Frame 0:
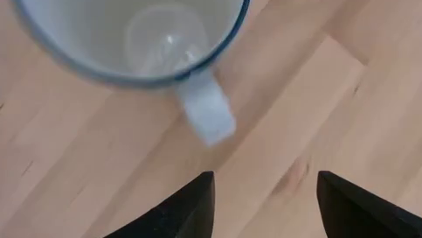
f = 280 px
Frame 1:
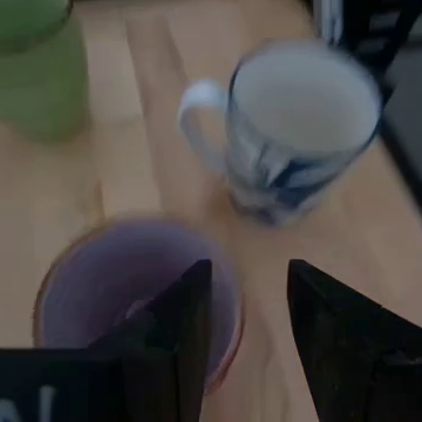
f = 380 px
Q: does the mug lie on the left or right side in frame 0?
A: Left
